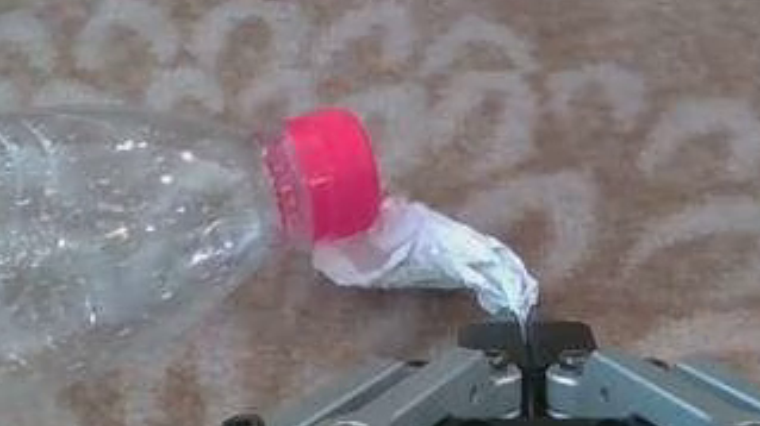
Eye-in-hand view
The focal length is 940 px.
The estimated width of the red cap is 0.03 m.
